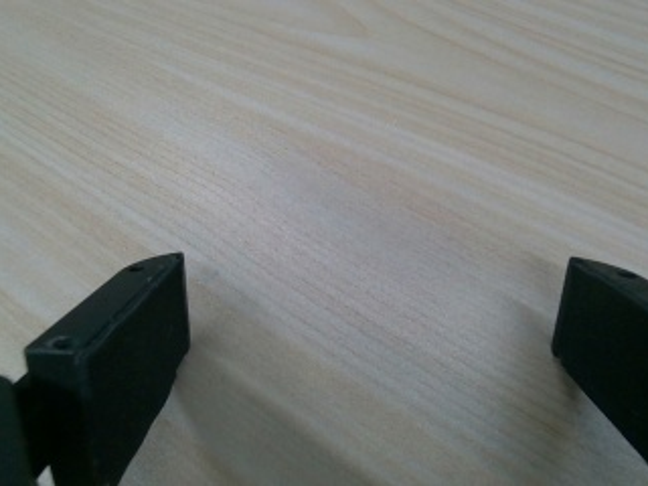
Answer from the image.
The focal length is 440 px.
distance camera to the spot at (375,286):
109 mm
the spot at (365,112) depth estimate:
136 mm
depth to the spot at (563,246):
113 mm
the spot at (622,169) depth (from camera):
124 mm
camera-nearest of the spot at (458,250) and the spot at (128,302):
the spot at (128,302)
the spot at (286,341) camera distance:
102 mm
